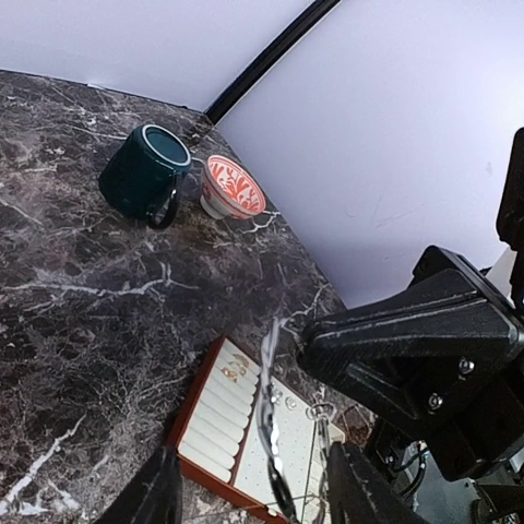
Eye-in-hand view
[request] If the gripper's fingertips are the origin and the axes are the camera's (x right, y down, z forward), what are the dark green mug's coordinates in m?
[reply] (-0.119, -0.146, 0.304)
